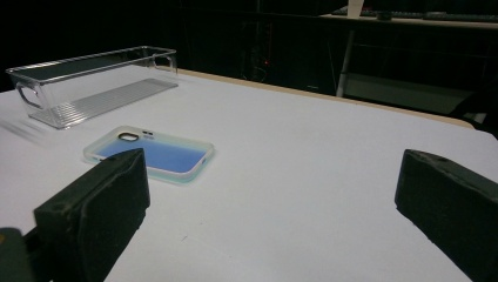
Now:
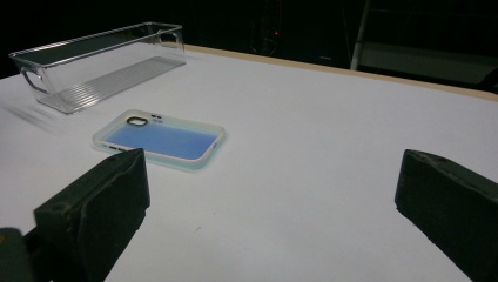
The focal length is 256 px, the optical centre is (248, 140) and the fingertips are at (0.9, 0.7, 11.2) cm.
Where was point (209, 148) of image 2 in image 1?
[198, 163]
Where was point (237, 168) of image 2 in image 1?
[225, 182]
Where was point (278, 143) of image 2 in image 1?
[266, 160]
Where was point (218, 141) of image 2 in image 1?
[207, 157]
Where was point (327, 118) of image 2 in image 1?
[312, 138]
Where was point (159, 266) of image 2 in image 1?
[145, 273]
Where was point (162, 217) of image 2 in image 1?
[150, 227]
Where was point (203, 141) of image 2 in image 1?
[193, 156]
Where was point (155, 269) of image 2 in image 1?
[141, 276]
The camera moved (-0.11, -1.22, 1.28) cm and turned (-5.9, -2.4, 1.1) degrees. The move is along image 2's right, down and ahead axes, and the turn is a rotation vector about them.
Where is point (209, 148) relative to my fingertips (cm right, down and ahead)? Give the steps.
Match in image 1: (198, 163)
Lens distortion: small
Without the rotation = (198, 163) rotated by (5.9, 2.4, -1.1) degrees = (209, 137)
Parallax in y = 137 - 148 = -11 px
Pixels from centre = 137 - 140 = -3 px
Depth = (focal length * move down - pixels from centre * move ahead) / parallax = (256 * (-1.22) - (-3) * 1.28) / (-11) = (-312.32 - (-3.84)) / (-11) = -308.48 / (-11) = 28.0 cm
Right of the camera = (x - centre x) * depth / focal length = (209 - 248) * 28.0 / 256 = -4.3 cm
Down from the camera = (y - centre y) * depth / focal length = (148 - 140) * 28.0 / 256 = 0.9 cm
Offset = (right, down, depth) - fingertips = (-4.3, 0.9, 28.0) - (0.9, 0.7, 11.2) = (-5.2, 0.2, 16.8) cm
Would the fingertips close on that exact spot? no
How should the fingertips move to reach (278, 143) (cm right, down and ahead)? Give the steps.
Match in image 1: (266, 160)
Lens distortion: small
Without the rotation = (266, 160) rotated by (5.9, 2.4, -1.1) degrees = (277, 133)
Parallax in y = 133 - 143 = -10 px
Pixels from centre = 133 - 140 = -7 px
Depth = (focal length * move down - pixels from centre * move ahead) / parallax = (256 * (-1.22) - (-7) * 1.28) / (-10) = (-312.32 - (-8.96)) / (-10) = -303.36 / (-10) = 30.3 cm
Right of the camera = (x - centre x) * depth / focal length = (278 - 248) * 30.3 / 256 = 3.6 cm
Down from the camera = (y - centre y) * depth / focal length = (143 - 140) * 30.3 / 256 = 0.4 cm
Offset = (right, down, depth) - fingertips = (3.6, 0.4, 30.3) - (0.9, 0.7, 11.2) = (2.7, -0.3, 19.1) cm
Would the fingertips close on that exact spot? no
